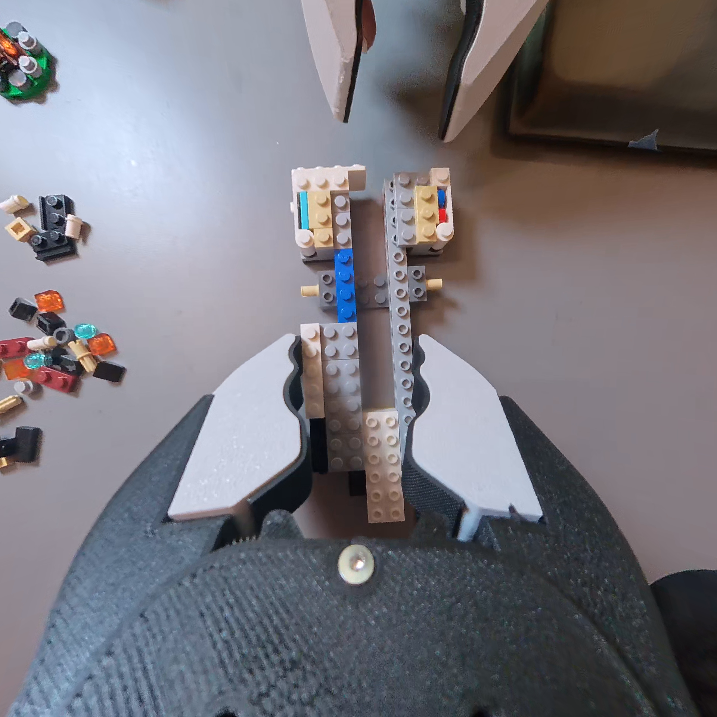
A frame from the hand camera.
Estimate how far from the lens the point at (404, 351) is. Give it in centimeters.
It's 13.4 cm away.
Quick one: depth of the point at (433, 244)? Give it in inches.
I'd say 5.2 in.
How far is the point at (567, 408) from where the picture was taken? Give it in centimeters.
About 14.8 cm.
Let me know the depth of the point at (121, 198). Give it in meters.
Its depth is about 0.146 m.
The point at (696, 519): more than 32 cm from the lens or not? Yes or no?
No.
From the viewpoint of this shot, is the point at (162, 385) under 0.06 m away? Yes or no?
No.
